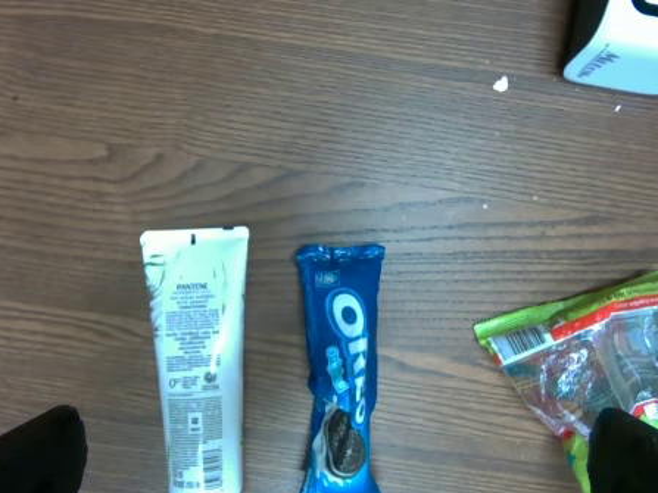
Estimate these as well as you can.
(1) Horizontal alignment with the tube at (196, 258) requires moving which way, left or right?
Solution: Left.
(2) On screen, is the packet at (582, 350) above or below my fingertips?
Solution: Above.
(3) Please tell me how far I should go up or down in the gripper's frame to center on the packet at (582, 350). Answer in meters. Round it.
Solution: Down: 0.13 m.
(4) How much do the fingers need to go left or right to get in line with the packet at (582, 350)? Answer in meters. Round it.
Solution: Right: 0.18 m.
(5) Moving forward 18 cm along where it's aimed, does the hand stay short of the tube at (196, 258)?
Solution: Yes.
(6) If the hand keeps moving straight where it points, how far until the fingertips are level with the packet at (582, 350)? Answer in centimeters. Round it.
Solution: About 21 cm.
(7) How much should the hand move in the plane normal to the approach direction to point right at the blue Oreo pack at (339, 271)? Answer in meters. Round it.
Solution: Right: 0.01 m, then down: 0.08 m.
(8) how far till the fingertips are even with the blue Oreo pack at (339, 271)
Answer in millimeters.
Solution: About 223 mm.
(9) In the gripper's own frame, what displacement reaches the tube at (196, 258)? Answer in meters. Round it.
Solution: Left: 0.10 m, then down: 0.07 m, then forward: 0.24 m.
